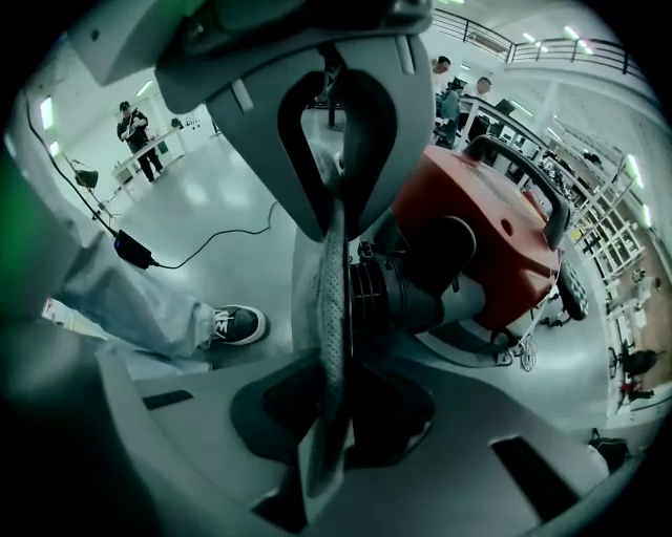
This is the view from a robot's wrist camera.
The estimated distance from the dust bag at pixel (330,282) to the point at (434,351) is 13.6 cm.
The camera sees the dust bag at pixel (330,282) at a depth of 8.1 cm.
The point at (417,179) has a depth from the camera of 11.0 cm.
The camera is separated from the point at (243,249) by 53.3 cm.
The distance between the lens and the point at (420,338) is 13.9 cm.
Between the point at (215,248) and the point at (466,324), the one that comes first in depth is the point at (466,324).
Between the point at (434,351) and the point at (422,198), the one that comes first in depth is the point at (422,198).
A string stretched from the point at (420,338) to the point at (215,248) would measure 70.6 cm.
